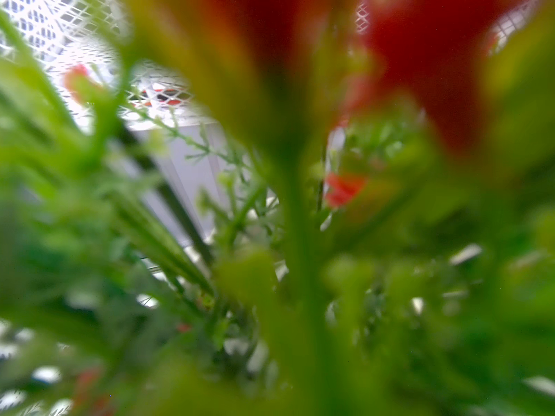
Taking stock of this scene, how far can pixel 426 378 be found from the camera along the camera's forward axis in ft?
0.26

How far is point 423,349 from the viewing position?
0.08 meters

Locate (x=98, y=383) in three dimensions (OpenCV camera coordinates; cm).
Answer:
(-6.2, 5.7, 8.5)

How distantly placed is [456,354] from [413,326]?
1.4 cm

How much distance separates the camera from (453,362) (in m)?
0.07

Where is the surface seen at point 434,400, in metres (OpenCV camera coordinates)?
(0.053, 0.061, 0.076)

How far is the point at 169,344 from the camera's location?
93mm

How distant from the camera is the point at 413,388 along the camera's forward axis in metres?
0.08

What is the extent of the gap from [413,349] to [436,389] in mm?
12

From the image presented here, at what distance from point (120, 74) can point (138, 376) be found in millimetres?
88

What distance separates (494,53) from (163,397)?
122 mm

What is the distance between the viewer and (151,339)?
0.322 feet

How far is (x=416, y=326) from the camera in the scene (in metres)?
0.08

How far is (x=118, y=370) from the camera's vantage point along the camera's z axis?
0.09 m

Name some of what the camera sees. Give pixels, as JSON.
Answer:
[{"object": "white mesh basket", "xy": [41, 33]}]
